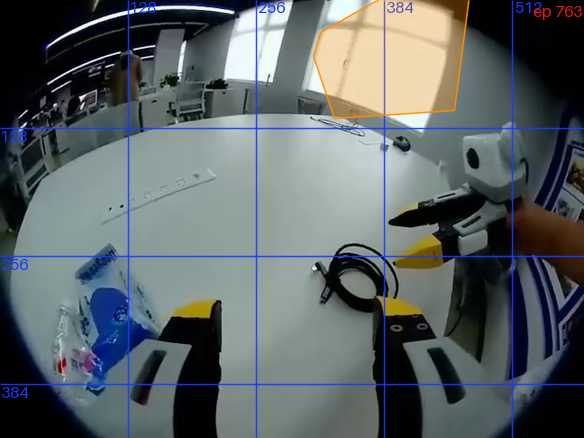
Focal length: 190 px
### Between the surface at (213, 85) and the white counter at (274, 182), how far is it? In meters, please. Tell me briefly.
Straight line: 3.29 m.

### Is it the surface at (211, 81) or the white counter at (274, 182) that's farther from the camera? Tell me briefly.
That would be the surface at (211, 81).

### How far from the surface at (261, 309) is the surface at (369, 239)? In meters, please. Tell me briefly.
They're about 0.25 m apart.

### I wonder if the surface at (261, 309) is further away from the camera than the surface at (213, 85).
no

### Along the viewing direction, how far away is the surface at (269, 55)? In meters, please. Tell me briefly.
Depth: 2.45 m.

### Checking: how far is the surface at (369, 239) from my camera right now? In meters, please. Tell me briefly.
Somewhere near 0.37 m.

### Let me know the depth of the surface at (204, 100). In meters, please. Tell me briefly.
2.50 m.

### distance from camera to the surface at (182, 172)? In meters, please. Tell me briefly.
Roughly 0.41 m from the viewpoint.

